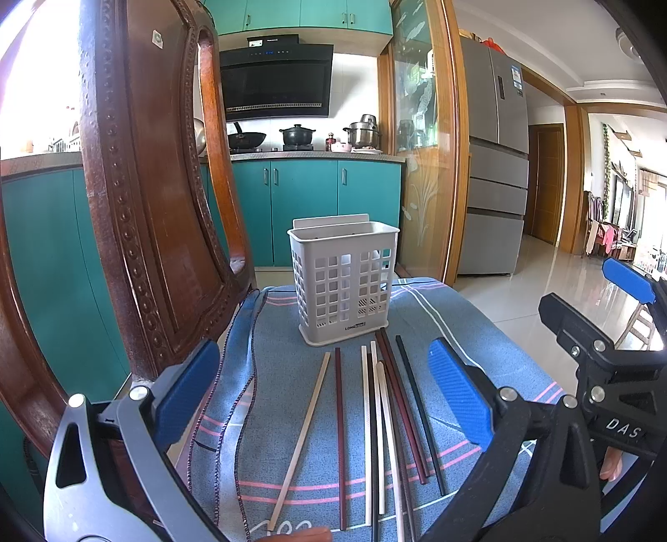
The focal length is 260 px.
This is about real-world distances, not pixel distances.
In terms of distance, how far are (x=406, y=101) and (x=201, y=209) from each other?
1713mm

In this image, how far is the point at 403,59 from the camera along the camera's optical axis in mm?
1285

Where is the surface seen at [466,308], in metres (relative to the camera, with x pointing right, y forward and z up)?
(0.261, 0.407, -0.072)

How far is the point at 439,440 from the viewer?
19.4cm

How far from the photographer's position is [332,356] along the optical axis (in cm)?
33.7

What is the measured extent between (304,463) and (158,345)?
6.50 inches

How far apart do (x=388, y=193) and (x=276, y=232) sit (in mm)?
777

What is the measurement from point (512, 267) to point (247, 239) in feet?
6.885

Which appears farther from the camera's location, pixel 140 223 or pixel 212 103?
pixel 212 103

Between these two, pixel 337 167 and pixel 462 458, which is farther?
pixel 337 167

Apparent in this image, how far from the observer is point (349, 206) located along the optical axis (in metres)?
1.613

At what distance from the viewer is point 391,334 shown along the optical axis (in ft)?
1.242

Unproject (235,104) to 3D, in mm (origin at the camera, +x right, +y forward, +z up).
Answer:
(-665, 1599, 1261)

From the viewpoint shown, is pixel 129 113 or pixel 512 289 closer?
pixel 129 113

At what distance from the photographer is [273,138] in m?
1.785

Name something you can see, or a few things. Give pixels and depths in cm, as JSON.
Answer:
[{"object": "white perforated utensil basket", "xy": [344, 283], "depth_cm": 34.5}, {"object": "blue striped cloth", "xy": [479, 354], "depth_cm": 30.4}]

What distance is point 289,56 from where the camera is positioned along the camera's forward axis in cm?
133.7

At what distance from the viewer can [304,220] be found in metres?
0.370
